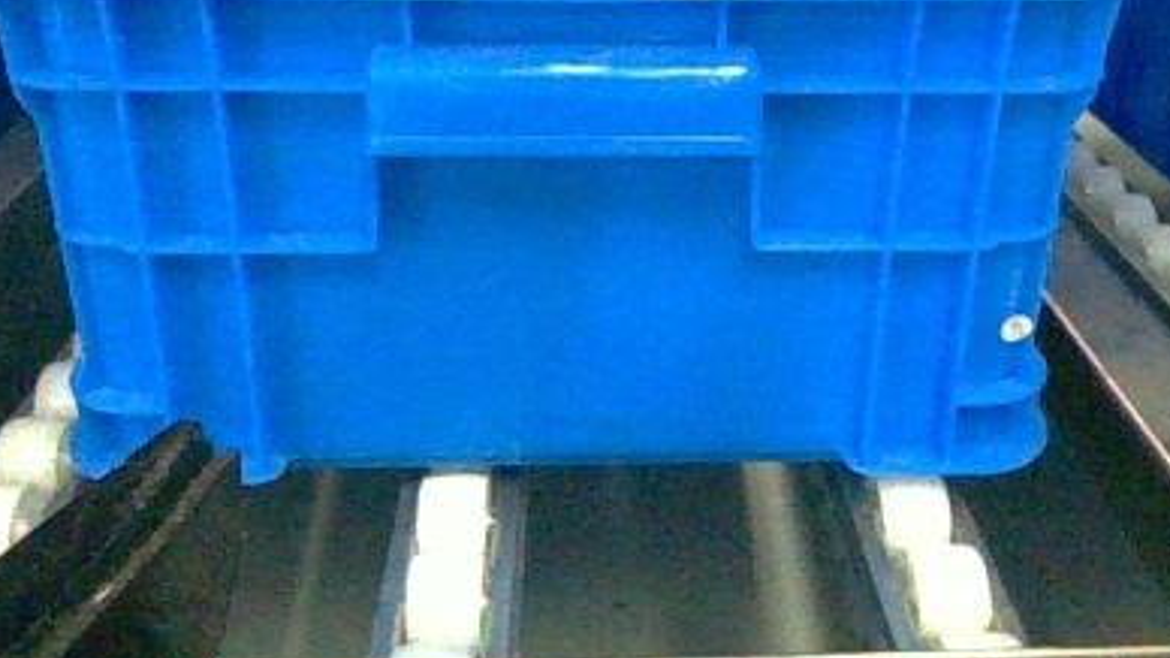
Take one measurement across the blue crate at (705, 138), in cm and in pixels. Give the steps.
Real size ≈ 29.0 cm
Opposite edges: (45, 144), (1070, 135)
Size in the image = sqrt((1070 - 45)^2 + (144 - 135)^2) = 1025 px
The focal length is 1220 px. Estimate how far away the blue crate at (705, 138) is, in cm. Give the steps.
Distance from the camera = focal length * real size / size in the image = 1220 * 29.0 / 1025 = 34.5 cm
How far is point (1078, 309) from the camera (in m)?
0.458
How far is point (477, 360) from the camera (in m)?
0.369
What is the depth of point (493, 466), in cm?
39.1
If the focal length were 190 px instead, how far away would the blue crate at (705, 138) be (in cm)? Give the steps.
Distance from the camera = focal length * real size / size in the image = 190 * 29.0 / 1025 = 5.4 cm
